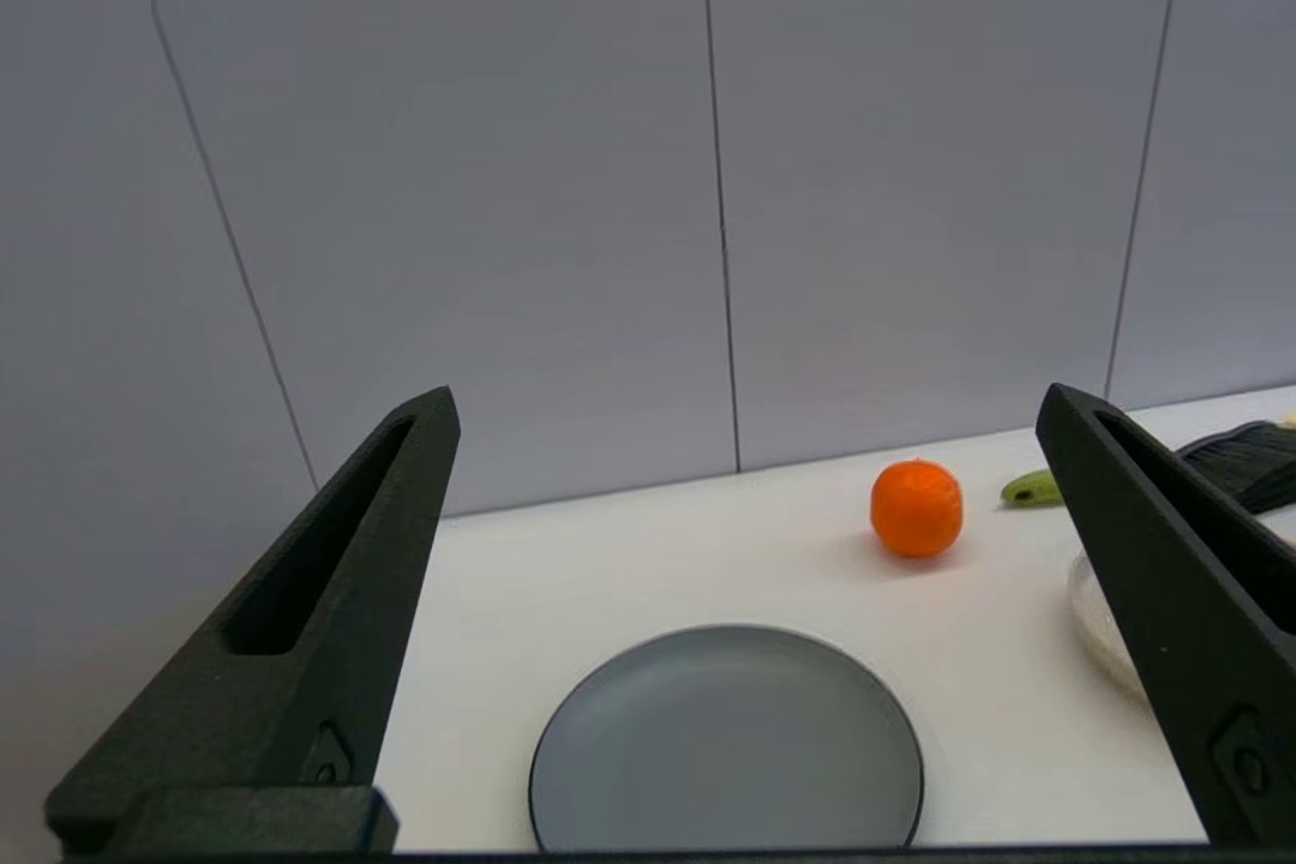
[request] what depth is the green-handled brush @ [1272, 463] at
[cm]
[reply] Roughly 64.9 cm
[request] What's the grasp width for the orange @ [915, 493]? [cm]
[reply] Roughly 7.1 cm
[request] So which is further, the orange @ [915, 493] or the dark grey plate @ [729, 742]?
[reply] The orange
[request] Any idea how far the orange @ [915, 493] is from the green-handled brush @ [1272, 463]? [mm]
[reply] Roughly 323 mm
